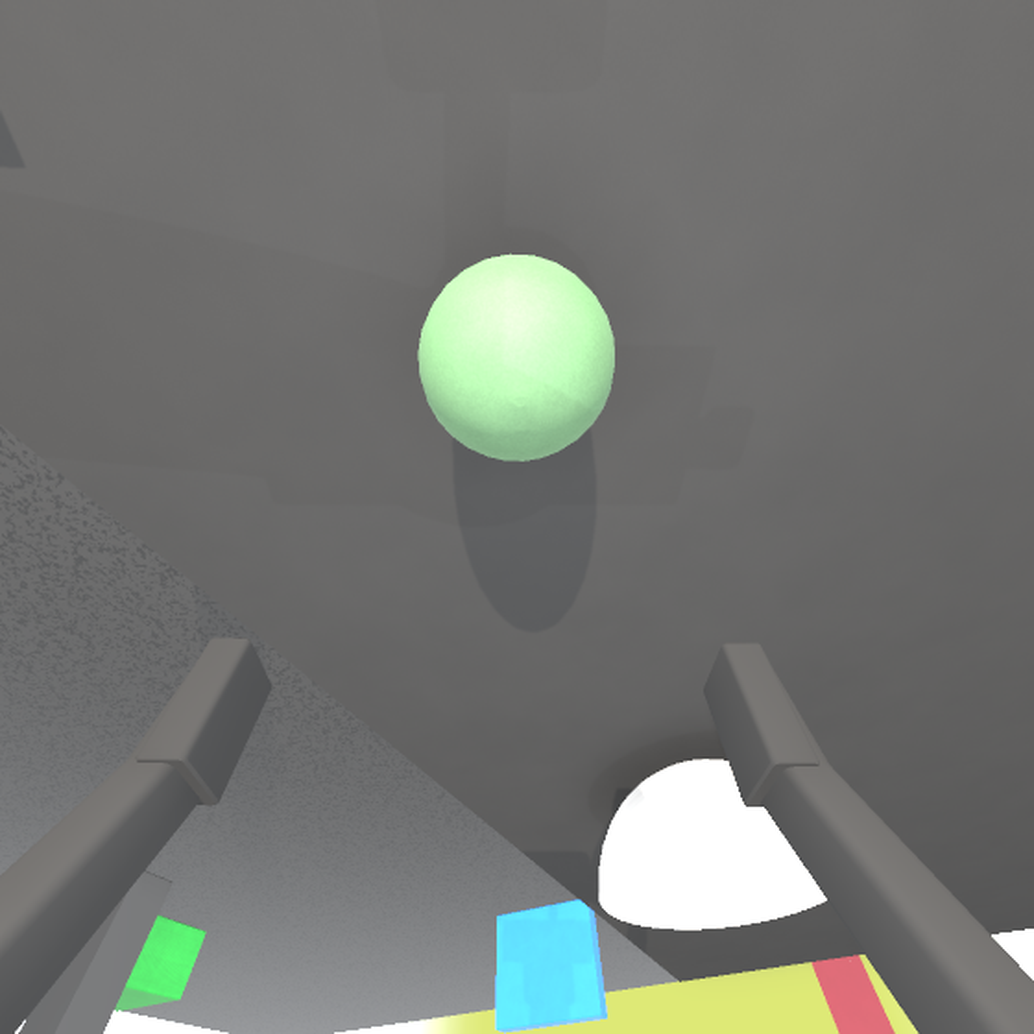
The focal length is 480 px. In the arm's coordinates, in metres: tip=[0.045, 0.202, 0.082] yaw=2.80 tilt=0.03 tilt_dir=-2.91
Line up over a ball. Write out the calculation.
Ball: at (516, 357)
Where the gripper would land: (493, 466)
Error right in the image ≈ 0.007 m
Error up in the image ≈ 0.061 m
Image right, in the arm's axes = (cos(yaw), sin(yaw)) = (cos(2.80), sin(2.80)) = (-0.942, 0.335)
Image up, in the arm's axes = (-sin(yaw), cos(yaw)) = (-0.335, -0.942)
Move = error right * image right + error up * image up = 0.007 * (-0.942, 0.335) + 0.061 * (-0.335, -0.942) = (-0.027, -0.055) m
Target = tip + move = (0.045, 0.202) + (-0.027, -0.055) = (0.018, 0.147) m
Length of the move = sqrt((-0.027)^2 + (-0.055)^2) = 0.061 m
Lined up before the move (within 0.02 m)? 0.061 >= 0.02, so no
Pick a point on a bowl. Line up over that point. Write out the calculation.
Bowl: at (698, 870)
Where the gripper would land: (493, 466)
Error right in the image ≈ 0.152 m
Error up in the image ≈ -0.330 m
Image right, in the arm's axes = (cos(yaw), sin(yaw)) = (cos(2.80), sin(2.80)) = (-0.942, 0.335)
Image up, in the arm's axes = (-sin(yaw), cos(yaw)) = (-0.335, -0.942)
Move = error right * image right + error up * image up = 0.152 * (-0.942, 0.335) + (-0.330) * (-0.335, -0.942) = (-0.033, 0.362) m
Target = tip + move = (0.045, 0.202) + (-0.033, 0.362) = (0.012, 0.564) m
Length of the move = sqrt((-0.033)^2 + 0.362^2) = 0.364 m
Lined up before the move (within 0.02 m)? 0.364 >= 0.02, so no
